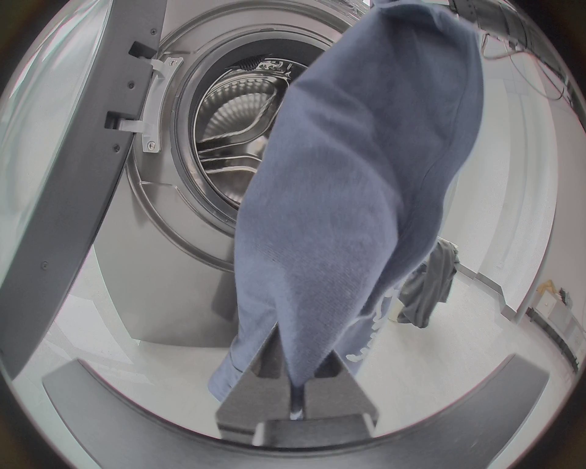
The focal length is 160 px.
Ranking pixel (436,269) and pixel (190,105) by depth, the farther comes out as pixel (436,269).
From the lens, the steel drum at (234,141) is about 403 mm away.
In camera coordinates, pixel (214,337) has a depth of 274 mm.
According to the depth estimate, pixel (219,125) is 384 mm from the camera.
